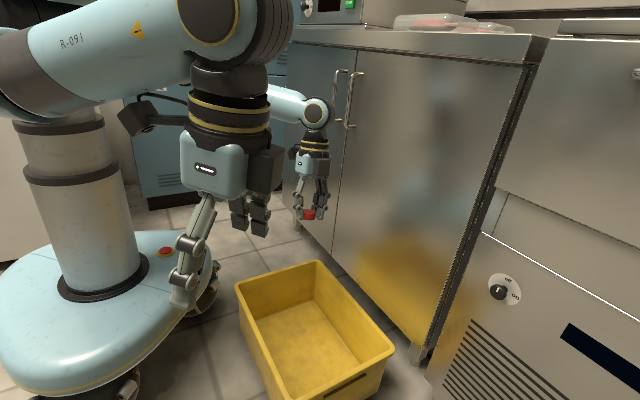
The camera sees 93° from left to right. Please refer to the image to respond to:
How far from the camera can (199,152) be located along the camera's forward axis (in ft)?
0.758

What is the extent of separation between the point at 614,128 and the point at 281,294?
909 millimetres

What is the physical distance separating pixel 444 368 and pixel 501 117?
0.571 meters

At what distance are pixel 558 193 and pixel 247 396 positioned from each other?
0.833 m

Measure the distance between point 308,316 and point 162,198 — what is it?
1.017 metres

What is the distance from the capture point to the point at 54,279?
75.8cm

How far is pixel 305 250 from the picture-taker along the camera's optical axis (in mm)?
1386

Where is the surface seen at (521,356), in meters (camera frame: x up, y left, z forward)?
(-0.283, -0.364, 0.550)

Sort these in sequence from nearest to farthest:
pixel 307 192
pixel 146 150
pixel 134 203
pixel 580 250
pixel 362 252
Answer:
pixel 580 250
pixel 362 252
pixel 307 192
pixel 146 150
pixel 134 203

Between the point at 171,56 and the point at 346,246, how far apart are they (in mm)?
877

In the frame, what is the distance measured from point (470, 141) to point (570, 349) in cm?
37.8

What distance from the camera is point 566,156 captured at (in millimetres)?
429

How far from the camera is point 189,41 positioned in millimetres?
197

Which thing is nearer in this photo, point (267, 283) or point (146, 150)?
point (267, 283)

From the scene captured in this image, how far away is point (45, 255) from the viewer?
2.728 ft

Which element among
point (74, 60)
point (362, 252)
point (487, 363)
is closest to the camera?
point (74, 60)

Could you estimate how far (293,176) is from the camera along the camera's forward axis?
1298mm

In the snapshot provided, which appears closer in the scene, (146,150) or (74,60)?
(74,60)

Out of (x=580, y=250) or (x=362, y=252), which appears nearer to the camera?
(x=580, y=250)

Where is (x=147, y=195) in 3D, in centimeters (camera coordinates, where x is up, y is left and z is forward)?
(2.2, 83.1, 146.6)

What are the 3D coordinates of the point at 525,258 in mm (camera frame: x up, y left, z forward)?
(-99, -349, 517)

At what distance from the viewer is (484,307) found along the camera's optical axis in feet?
1.964

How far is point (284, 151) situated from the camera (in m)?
0.261
